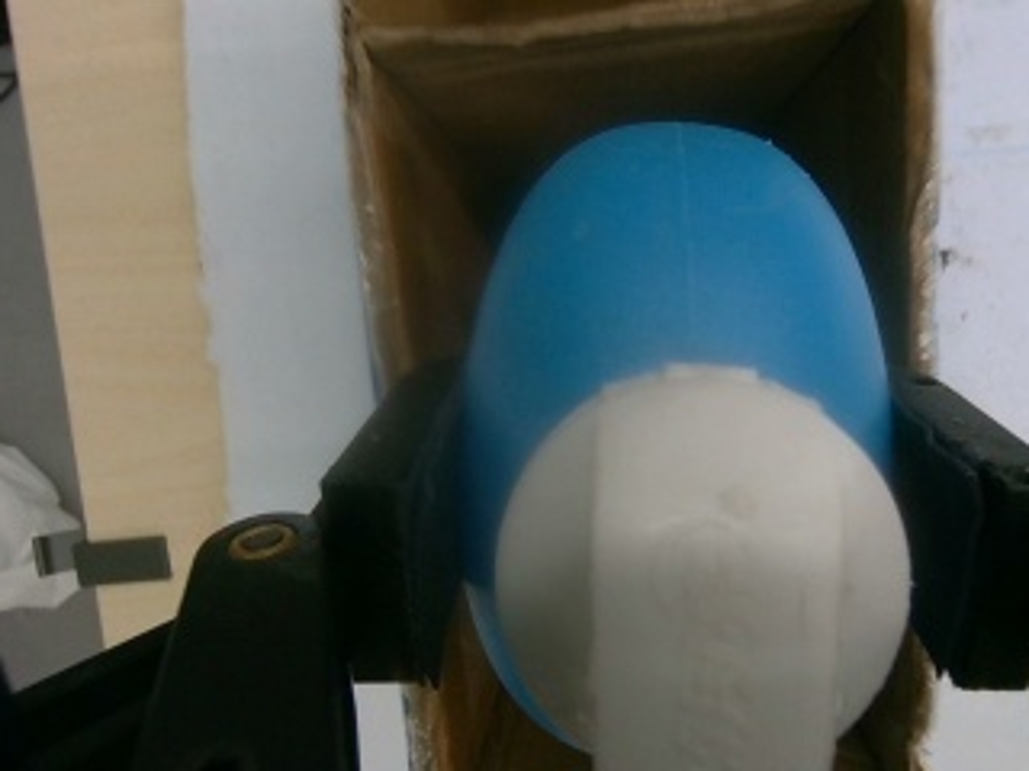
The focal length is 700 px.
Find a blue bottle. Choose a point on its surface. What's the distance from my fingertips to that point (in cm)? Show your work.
Where the fingertips would meet: at (655, 425), depth ≈ 11.2 cm
Blue bottle: at (683, 322), depth ≈ 7.6 cm
Forward = object depth - fingertip depth = 7.6 - 11.2 = -3.6 cm
Right of the fingertips ≈ 0.0 cm
Down from the fingertips ≈ -1.3 cm
Total distance = √(forward² + right² + down²) = √((-3.6)² + 0.0² + (-1.3)²) = 3.8 cm
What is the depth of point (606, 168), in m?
0.089
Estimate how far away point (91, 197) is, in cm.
29.5
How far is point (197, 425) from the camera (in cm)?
30.3
